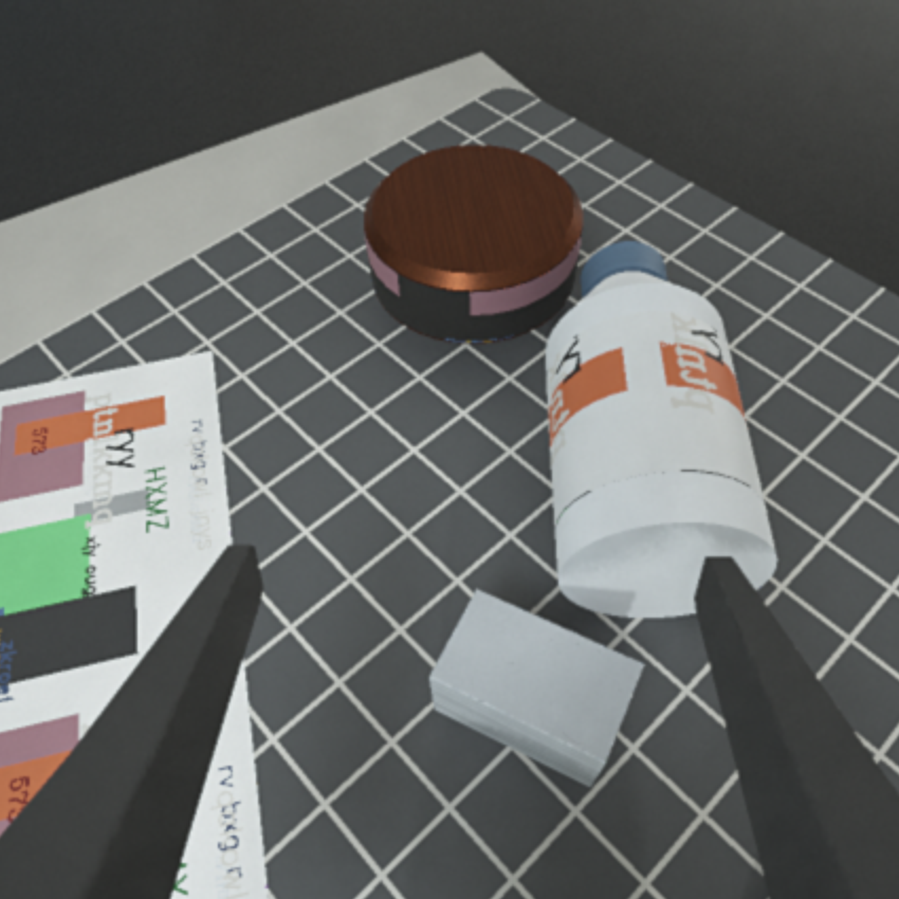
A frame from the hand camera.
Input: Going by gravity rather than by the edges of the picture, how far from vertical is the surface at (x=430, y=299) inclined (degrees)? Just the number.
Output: 0
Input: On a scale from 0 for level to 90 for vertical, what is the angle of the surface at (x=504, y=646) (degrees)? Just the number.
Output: 0
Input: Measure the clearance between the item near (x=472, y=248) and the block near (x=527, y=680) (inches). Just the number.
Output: 4.6
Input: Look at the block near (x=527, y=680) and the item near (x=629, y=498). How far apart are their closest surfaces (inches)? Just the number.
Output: 0.5
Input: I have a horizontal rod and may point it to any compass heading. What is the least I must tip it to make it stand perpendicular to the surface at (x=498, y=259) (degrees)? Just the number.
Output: 89
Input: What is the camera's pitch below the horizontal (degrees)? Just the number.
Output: 54
